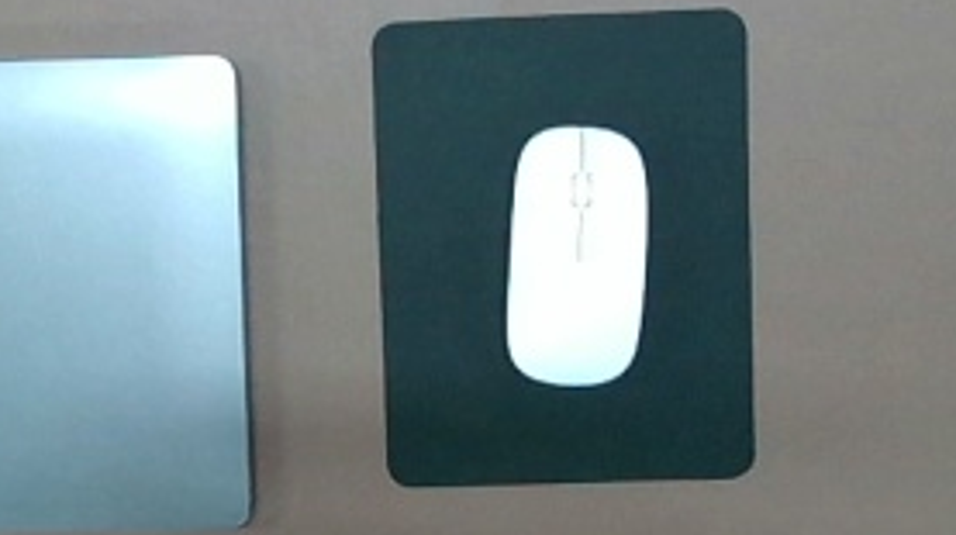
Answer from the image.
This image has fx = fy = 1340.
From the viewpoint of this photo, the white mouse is 59 centimetres away.
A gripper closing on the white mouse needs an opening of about 6 centimetres.
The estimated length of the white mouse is 11 centimetres.
